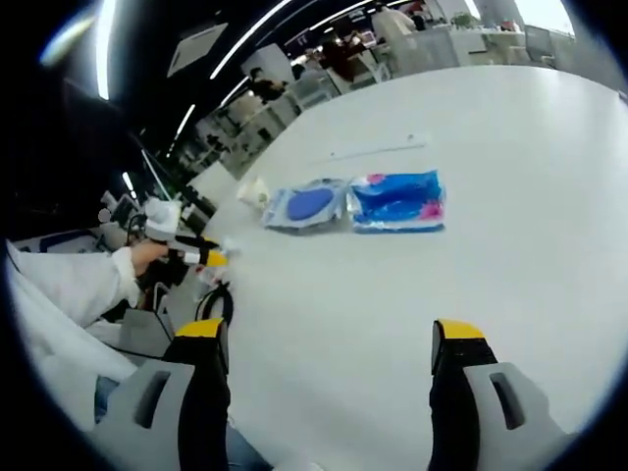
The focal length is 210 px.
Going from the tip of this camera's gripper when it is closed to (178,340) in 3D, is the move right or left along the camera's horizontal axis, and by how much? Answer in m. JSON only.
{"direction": "left", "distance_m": 0.081}

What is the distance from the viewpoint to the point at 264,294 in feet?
1.025

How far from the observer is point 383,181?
0.977ft

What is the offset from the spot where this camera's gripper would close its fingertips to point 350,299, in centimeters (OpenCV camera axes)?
(1.9, 2.7, 10.4)

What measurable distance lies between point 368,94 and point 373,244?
71.9 centimetres

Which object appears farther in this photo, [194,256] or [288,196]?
[288,196]

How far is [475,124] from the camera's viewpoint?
11.32 inches

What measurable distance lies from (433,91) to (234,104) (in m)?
5.329

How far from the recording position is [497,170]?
0.212 metres

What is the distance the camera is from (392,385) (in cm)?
14.6

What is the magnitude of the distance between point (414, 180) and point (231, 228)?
49.8cm

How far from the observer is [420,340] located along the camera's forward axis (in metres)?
0.162

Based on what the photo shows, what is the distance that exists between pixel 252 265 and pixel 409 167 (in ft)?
1.103

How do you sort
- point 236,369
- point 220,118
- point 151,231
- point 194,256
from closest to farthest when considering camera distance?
point 236,369, point 151,231, point 194,256, point 220,118

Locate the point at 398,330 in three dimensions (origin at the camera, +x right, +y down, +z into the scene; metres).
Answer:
(0.073, 0.100, 0.180)

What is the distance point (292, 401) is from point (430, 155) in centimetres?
41.3

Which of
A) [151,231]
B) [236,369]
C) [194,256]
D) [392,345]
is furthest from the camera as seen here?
[194,256]

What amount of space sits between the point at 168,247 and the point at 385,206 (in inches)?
14.87

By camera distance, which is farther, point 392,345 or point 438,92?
point 438,92

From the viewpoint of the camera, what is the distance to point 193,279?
0.505 m

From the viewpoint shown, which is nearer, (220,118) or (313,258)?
(313,258)

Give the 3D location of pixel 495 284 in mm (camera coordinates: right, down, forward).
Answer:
(167, 54, 148)

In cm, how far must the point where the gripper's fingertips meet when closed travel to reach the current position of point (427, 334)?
10.3

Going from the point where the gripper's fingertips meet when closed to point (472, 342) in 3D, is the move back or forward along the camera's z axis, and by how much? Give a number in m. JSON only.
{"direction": "back", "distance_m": 0.059}

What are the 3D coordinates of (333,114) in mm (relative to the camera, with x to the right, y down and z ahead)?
(31, -455, 728)

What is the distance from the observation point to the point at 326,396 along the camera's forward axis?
6.55 inches

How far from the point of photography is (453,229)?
21.1 cm
